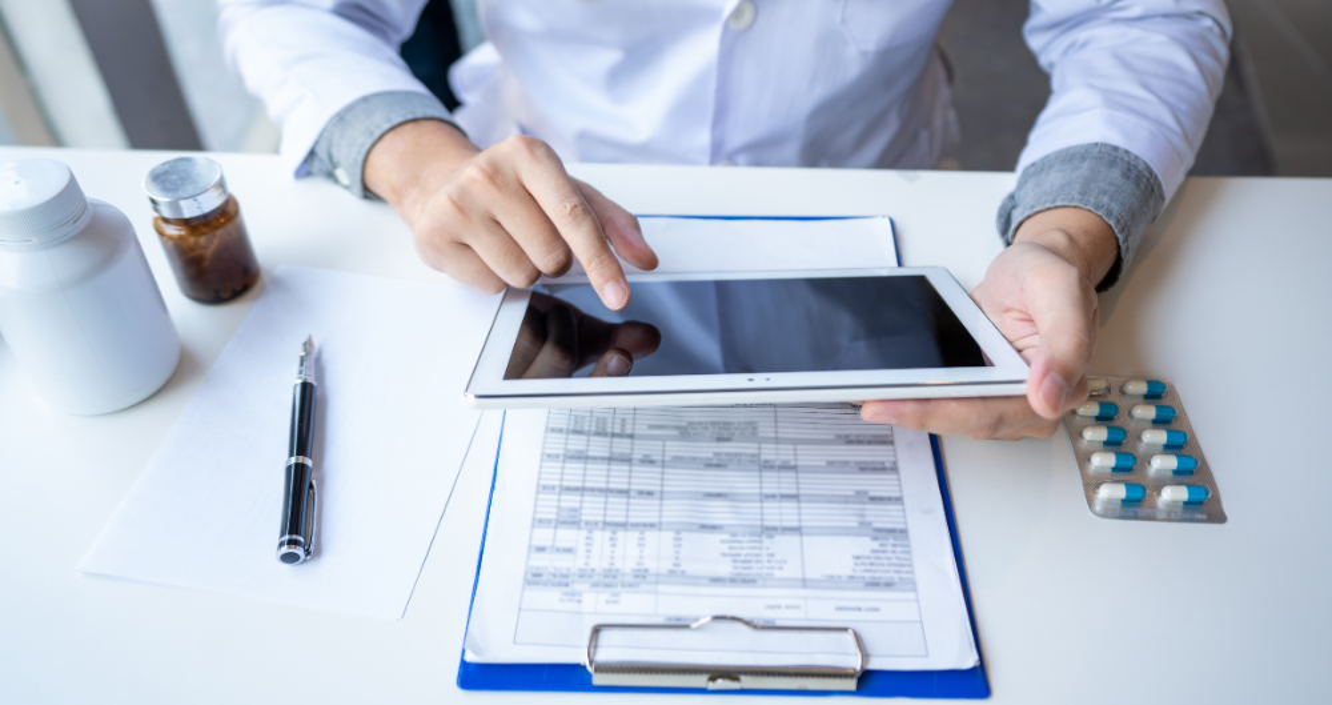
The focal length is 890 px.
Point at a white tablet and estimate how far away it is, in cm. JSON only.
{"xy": [746, 343], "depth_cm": 42.0}
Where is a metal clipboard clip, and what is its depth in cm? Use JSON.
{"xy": [725, 671], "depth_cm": 35.8}
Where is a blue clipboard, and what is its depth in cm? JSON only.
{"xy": [866, 688], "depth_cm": 36.0}
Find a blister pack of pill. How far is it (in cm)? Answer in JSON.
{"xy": [1142, 455], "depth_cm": 43.8}
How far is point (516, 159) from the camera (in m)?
0.476
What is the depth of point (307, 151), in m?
0.574
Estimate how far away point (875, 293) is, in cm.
45.2
